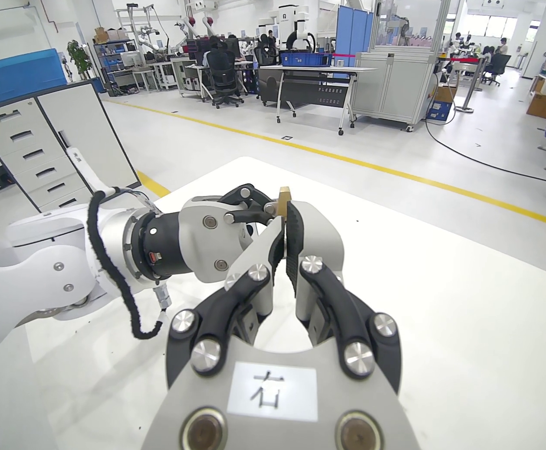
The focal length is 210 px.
Prompt: For point (117, 57) and point (477, 138), how much farther from the camera is the first? (Unit: metres) Roughly is fine. Use a full sentence.
Response: Subtracting the depth of point (477, 138) from that of point (117, 57) gives 2.1 m.

Prompt: Does point (321, 76) appear deeper in the image than point (436, 205)? True or false?
Response: True

Prompt: Let me know the depth of point (450, 89). (Unit: metres) Roughly is fine. Use a full sentence.
Response: The distance between the camera and point (450, 89) comes out to 2.4 m.

Prompt: What's the distance from my viewpoint to point (439, 40)? (Unit: metres) Roughly is fine. Use a full sentence.
Response: Along the camera's viewing axis, point (439, 40) is 1.8 m out.

Prompt: What's the distance to point (471, 60) from the camera position? (Unit: metres) Roughly is fine. Use a full sentence.
Response: Point (471, 60) lies at roughly 2.8 m from the camera.

Prompt: Please estimate how far point (477, 138) lies from point (439, 40). (Unit: metres) Roughly is fine. Use a full sentence.
Response: Between point (477, 138) and point (439, 40), the distance is 1.1 m.

Prompt: how far point (471, 60) from point (450, 89)
(Unit: metres) Roughly is fine. Use a full sentence.
Response: The Euclidean distance from point (471, 60) to point (450, 89) measures 1.3 m.

Prompt: Judging from the image, how far is point (117, 57) from point (436, 205)? (Unit: metres) Roughly is fine. Use a full sentence.
Response: A string stretched from point (117, 57) to point (436, 205) would measure 6.7 m.

